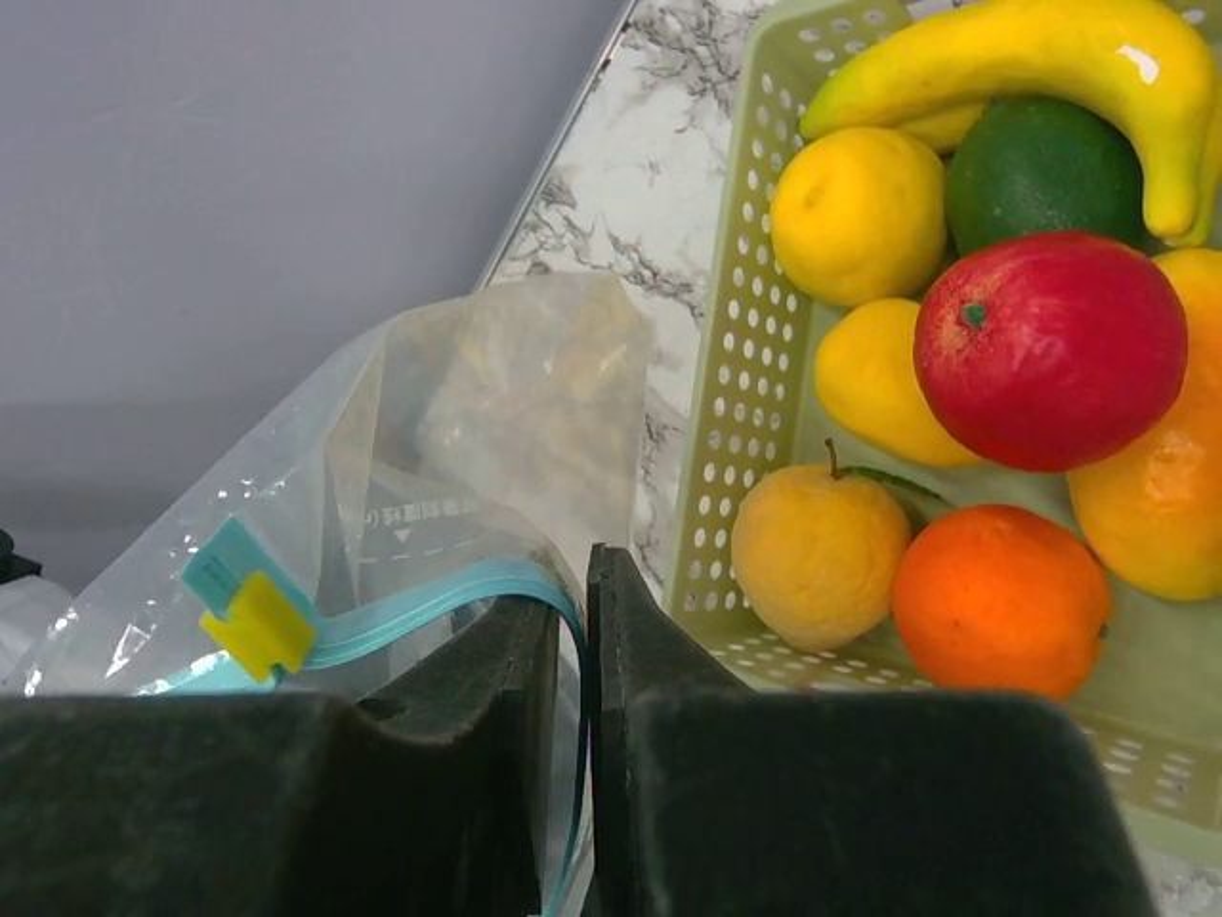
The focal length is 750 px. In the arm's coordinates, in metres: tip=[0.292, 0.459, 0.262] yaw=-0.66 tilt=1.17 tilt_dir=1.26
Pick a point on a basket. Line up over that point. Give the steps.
Basket: at (1148, 707)
Where the gripper would land: (901, 575)
Gap right in the image ≈ 0.067 m
Gap up in the image ≈ -0.051 m
Image right, in the arm's axes = (cos(yaw), sin(yaw)) = (cos(-0.66), sin(-0.66)) = (0.790, -0.613)
Image up, in the arm's axes = (-sin(yaw), cos(yaw)) = (0.613, 0.790)
Move = gap right * image right + gap up * image up = 0.067 * (0.790, -0.613) + (-0.051) * (0.613, 0.790) = (0.022, -0.081) m
Target = tip + move = (0.292, 0.459) + (0.022, -0.081) = (0.314, 0.378) m
Distance to move = sqrt(0.022^2 + (-0.081)^2) = 0.084 m
Lined up before moving (within 0.02 m)? 0.084 >= 0.02, so no
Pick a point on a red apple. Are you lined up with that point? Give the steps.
Red apple: at (1051, 352)
Where the gripper would land: (901, 575)
Gap right in the image ≈ 0.066 m
Gap up in the image ≈ 0.060 m
Image right, in the arm's axes = (cos(yaw), sin(yaw)) = (cos(-0.66), sin(-0.66)) = (0.790, -0.613)
Image up, in the arm's axes = (-sin(yaw), cos(yaw)) = (0.613, 0.790)
Move = gap right * image right + gap up * image up = 0.066 * (0.790, -0.613) + 0.060 * (0.613, 0.790) = (0.089, 0.007) m
Target = tip + move = (0.292, 0.459) + (0.089, 0.007) = (0.381, 0.466) m
Distance to move = sqrt(0.089^2 + 0.007^2) = 0.089 m
Lined up (within 0.02 m)? 0.089 >= 0.02, so no
